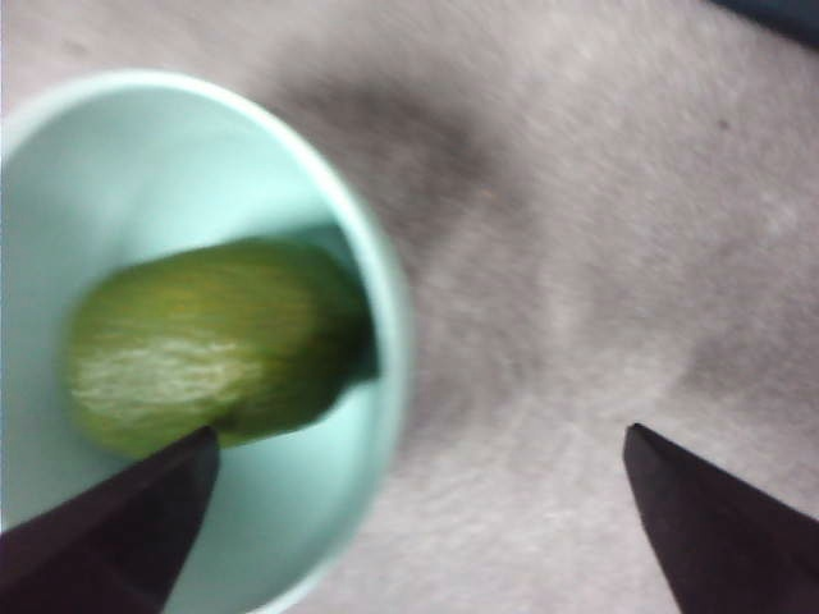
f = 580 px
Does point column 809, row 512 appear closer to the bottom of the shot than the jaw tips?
yes
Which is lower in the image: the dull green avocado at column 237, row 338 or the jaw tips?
the jaw tips
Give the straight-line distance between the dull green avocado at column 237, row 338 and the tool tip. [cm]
4.5
